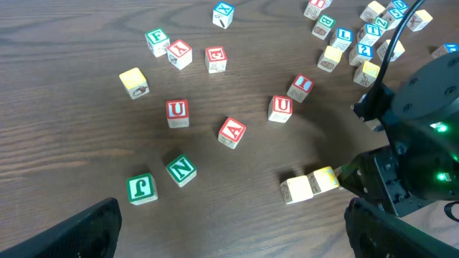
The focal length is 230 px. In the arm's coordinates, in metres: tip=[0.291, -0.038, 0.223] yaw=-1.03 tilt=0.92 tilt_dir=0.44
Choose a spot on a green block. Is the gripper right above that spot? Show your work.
Green block: pixel (181, 168)
Where the gripper would land: (206, 233)
Offset right in the picture ≈ -0.037 m
Offset up in the picture ≈ 0.074 m
Picture right, in the arm's axes = (cos(yaw), sin(yaw)) = (cos(-1.03), sin(-1.03)) = (0.515, -0.857)
Picture up, in the arm's axes = (-sin(yaw), cos(yaw)) = (0.857, 0.515)
Move = offset right · picture right + offset up · picture up = -0.037 · (0.515, -0.857) + 0.074 · (0.857, 0.515) = (0.044, 0.070) m
Goal = tip + move = (0.291, -0.038) + (0.044, 0.070) = (0.335, 0.032) m
Length of the move = √(0.044² + 0.070²) = 0.083 m
Lined up (within 0.02 m)? 0.083 ≥ 0.02, so no
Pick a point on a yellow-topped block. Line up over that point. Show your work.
Yellow-topped block: pixel (133, 78)
Where the gripper would land: (206, 233)
Offset right in the picture ≈ -0.121 m
Offset up in the picture ≈ 0.204 m
Picture right, in the arm's axes = (cos(yaw), sin(yaw)) = (cos(-1.03), sin(-1.03)) = (0.515, -0.857)
Picture up, in the arm's axes = (-sin(yaw), cos(yaw)) = (0.857, 0.515)
Move = offset right · picture right + offset up · picture up = -0.121 · (0.515, -0.857) + 0.204 · (0.857, 0.515) = (0.113, 0.209) m
Goal = tip + move = (0.291, -0.038) + (0.113, 0.209) = (0.404, 0.171) m
Length of the move = √(0.113² + 0.209²) = 0.238 m
Lined up before the move (within 0.02 m)? 0.238 ≥ 0.02, so no
